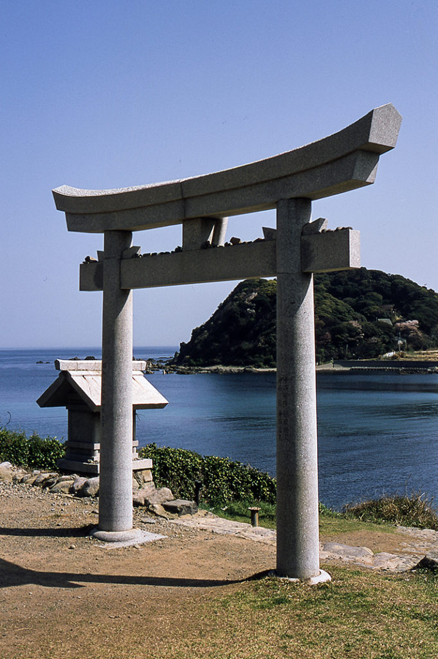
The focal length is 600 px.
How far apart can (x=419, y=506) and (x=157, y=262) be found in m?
8.16

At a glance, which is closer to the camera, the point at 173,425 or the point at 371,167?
the point at 371,167

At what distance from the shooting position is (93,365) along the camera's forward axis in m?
11.2

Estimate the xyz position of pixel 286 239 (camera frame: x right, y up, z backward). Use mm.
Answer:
(711, 952, -6281)

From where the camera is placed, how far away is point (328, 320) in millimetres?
78500

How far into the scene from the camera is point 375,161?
5820mm

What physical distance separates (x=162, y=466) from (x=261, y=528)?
3.43 metres

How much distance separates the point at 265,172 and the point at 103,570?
477 cm

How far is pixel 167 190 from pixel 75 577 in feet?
15.2

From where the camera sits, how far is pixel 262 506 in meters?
11.8

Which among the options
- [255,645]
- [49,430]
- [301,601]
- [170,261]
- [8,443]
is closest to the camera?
[255,645]

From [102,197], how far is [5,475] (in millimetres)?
6269

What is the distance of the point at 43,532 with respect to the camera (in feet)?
27.1

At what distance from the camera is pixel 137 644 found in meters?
4.73

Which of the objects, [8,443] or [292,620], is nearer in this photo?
[292,620]

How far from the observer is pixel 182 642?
15.6 ft

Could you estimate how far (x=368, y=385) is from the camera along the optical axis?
68.2 metres

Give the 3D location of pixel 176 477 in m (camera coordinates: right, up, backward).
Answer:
(-0.85, -2.98, -11.98)

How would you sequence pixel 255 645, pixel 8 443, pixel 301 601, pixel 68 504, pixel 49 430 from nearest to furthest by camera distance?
pixel 255 645 → pixel 301 601 → pixel 68 504 → pixel 8 443 → pixel 49 430

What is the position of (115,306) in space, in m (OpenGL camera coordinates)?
(-1.41, 0.31, -8.10)

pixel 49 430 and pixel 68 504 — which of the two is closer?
pixel 68 504

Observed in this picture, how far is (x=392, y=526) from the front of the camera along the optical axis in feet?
36.5

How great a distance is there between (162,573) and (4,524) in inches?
126
